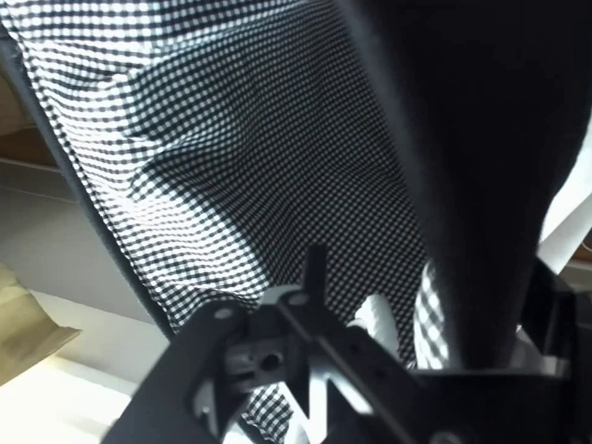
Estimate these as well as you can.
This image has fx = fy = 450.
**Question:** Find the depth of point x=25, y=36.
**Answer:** About 17.1 cm from the camera.

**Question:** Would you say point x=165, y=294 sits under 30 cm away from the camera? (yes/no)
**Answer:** yes

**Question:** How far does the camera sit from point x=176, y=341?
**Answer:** I'd say 10.5 cm.

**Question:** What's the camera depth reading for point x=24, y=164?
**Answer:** 174.9 cm from the camera.

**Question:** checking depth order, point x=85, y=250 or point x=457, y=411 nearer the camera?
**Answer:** Point x=457, y=411 is closest.

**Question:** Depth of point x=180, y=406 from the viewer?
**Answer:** I'd estimate 8.5 cm.

